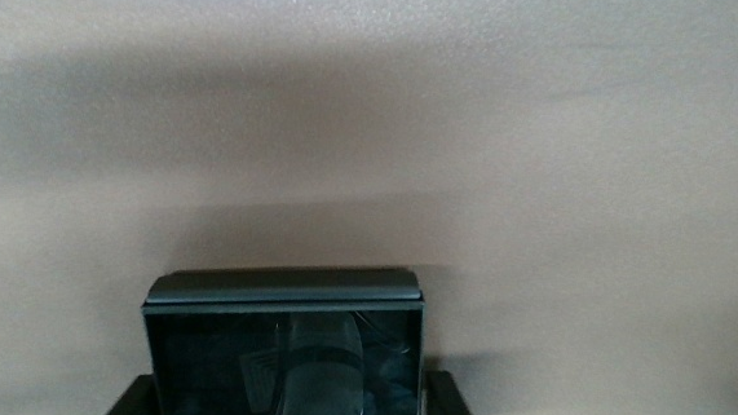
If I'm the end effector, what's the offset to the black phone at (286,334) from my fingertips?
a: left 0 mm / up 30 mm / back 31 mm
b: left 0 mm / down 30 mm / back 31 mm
a

